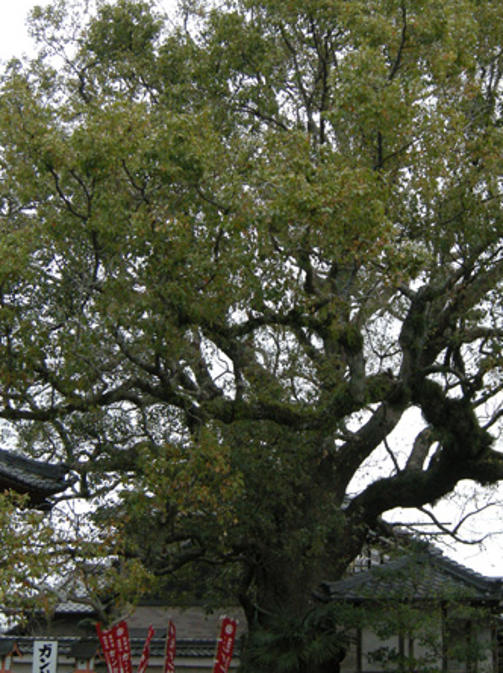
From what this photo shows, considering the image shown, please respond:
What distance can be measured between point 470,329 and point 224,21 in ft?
20.3

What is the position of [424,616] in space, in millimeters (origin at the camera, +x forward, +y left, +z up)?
(14234, -2685, -4327)

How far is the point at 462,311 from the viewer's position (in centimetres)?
1408

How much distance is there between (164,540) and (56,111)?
6.28 m

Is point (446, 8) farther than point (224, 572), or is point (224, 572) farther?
point (224, 572)

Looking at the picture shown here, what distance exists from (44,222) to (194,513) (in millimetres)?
4815

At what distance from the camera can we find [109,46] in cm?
1558

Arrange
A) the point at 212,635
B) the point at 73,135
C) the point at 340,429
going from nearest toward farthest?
1. the point at 73,135
2. the point at 340,429
3. the point at 212,635

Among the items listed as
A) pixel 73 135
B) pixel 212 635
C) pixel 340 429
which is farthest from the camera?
pixel 212 635

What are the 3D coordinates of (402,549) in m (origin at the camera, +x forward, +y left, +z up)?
(16.40, -2.68, -3.79)

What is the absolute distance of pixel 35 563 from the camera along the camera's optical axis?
33.9ft

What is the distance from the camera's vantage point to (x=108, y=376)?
44.9 feet

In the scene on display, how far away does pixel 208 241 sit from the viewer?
1146 centimetres

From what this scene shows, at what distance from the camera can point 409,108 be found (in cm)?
1134

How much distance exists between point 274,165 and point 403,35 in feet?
8.69

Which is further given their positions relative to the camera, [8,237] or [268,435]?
[268,435]

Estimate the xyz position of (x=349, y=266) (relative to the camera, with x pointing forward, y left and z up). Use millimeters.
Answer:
(11891, -1254, 902)

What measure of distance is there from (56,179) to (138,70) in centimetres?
464

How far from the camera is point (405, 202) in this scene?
12.7m

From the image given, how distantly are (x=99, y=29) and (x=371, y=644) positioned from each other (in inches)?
447

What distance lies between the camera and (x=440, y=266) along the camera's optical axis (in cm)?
1337

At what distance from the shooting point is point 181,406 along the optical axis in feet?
44.8

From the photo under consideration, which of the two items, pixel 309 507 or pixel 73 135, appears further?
pixel 309 507
